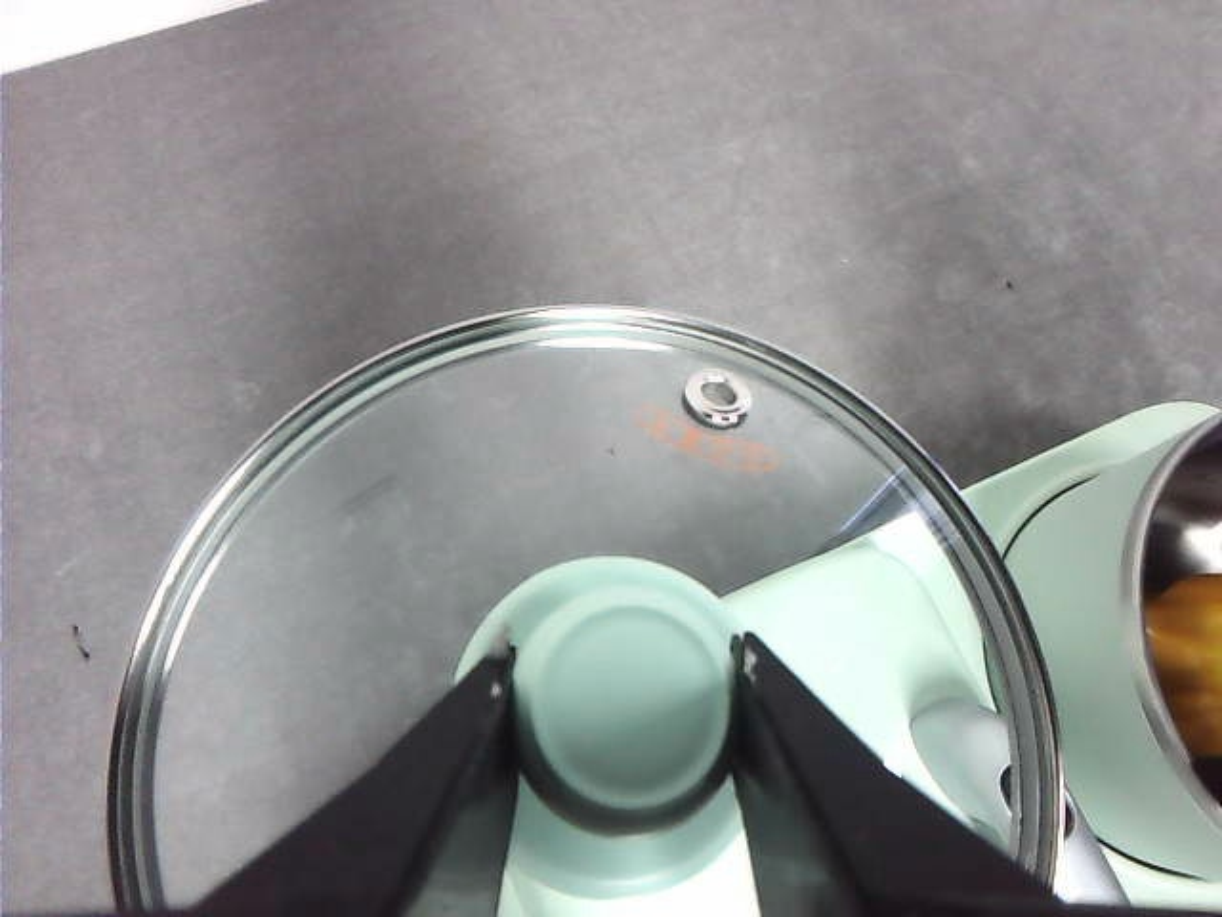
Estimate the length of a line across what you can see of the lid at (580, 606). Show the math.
Actual span ~ 14.8 cm
Edge pixels: (142, 631), (1009, 583)
Span in the image = sqrt((1009 - 142)**2 + (631 - 583)**2) = 868 px
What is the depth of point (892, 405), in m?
0.418
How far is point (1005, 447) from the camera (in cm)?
41.8
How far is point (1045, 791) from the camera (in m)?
0.144
